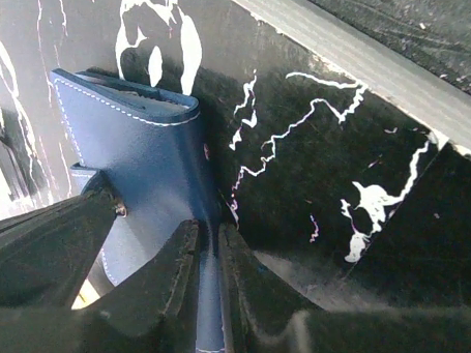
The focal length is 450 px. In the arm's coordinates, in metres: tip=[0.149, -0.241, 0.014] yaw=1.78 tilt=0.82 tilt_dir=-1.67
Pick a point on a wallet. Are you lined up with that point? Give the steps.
Wallet: at (134, 123)
Going straight down, the gripper lands at: (218, 222)
Error right in the image: about -0.021 m
Error up in the image: about 0.035 m
Image right, in the arm's axes = (cos(yaw), sin(yaw)) = (cos(1.78), sin(1.78)) = (-0.208, 0.978)
Image up, in the arm's axes = (-sin(yaw), cos(yaw)) = (-0.978, -0.208)
Move = error right * image right + error up * image up = -0.021 * (-0.208, 0.978) + 0.035 * (-0.978, -0.208) = (-0.030, -0.028) m
Goal = tip + move = (0.149, -0.241) + (-0.030, -0.028) = (0.119, -0.269) m
Distance to move = sqrt((-0.030)^2 + (-0.028)^2) = 0.041 m
Lined up (within 0.02 m)? 0.041 >= 0.02, so no
